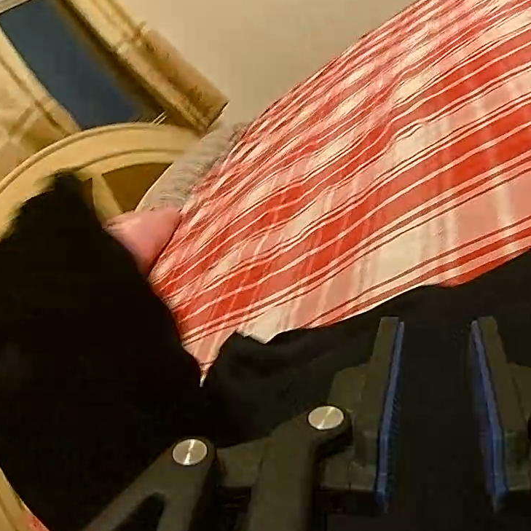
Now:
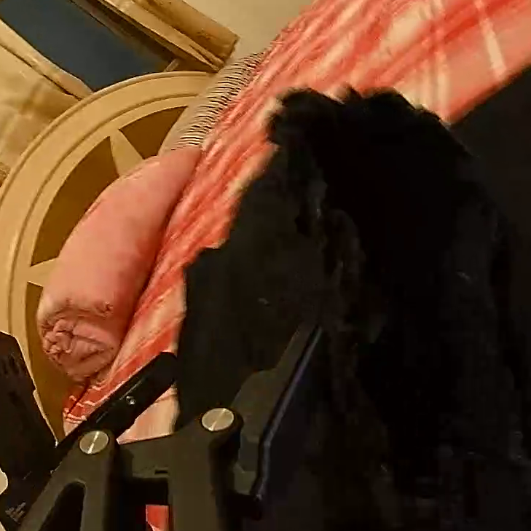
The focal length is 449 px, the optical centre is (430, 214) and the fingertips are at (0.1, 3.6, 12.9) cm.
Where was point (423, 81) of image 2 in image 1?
[430, 216]
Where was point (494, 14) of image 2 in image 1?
[502, 156]
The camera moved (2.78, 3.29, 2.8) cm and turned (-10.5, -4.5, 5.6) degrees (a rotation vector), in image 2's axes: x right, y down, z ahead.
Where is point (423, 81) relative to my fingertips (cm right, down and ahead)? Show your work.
Same point in image 1: (430, 216)
Lens distortion: too large to triangulate
Depth ~ 30.8 cm
Right of the camera ~ -0.5 cm
Down from the camera ~ -9.4 cm
From the fingertips = (right, down, depth) - fingertips = (-0.5, -9.4, 30.8) - (0.1, 3.6, 12.9) = (-0.6, -13.0, 17.9) cm
Is that point where the fingertips would close? no
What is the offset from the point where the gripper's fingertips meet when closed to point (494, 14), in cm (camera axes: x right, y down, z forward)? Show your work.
Same point in image 1: (502, 156)
Lens distortion: too large to triangulate
Depth ~ 29.3 cm
Right of the camera ~ 4.5 cm
Down from the camera ~ -14.2 cm
From the fingertips = (right, down, depth) - fingertips = (4.5, -14.2, 29.3) - (0.1, 3.6, 12.9) = (4.4, -17.8, 16.4) cm
Is that point where the fingertips would close? no
